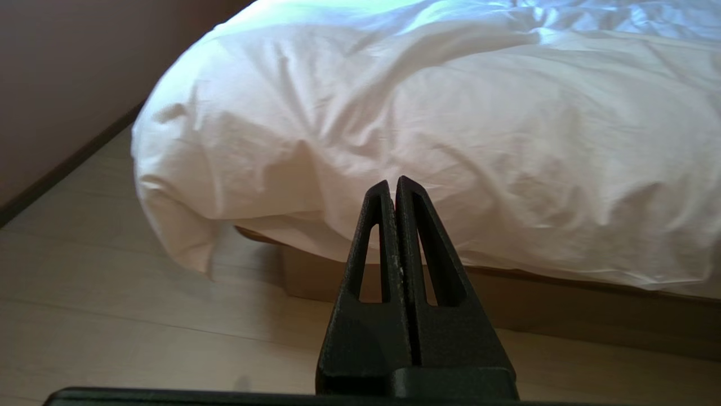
(1) Say the depth of point (341, 158). Give it in cm. Reply in plain English.
Solution: Point (341, 158) sits 51.5 centimeters from the camera.
(2) quick check: point (73, 126) or point (210, 379) closer to cam? Reply in plain English.
Solution: The nearer to the camera, of point (73, 126) and point (210, 379), is point (210, 379).
(3) Estimate the distance between the camera and point (523, 209). Give it in cm. Reply in plain English.
Solution: The range from the camera to point (523, 209) is 52.1 centimeters.
(4) How far away from the viewer does point (262, 227) sit in cm? Reply in plain English.
Solution: Measured from the camera, point (262, 227) is 67.7 centimeters away.
(5) Please give distance of point (262, 227) from point (210, 379). Give it in cm. Reply in plain English.
Solution: Going straight from point (262, 227) to point (210, 379) covers 38.9 centimeters.
(6) distance from camera to point (664, 25) in cm? Reply in plain English.
Solution: In this image, the depth of point (664, 25) is roughly 95.1 centimeters.
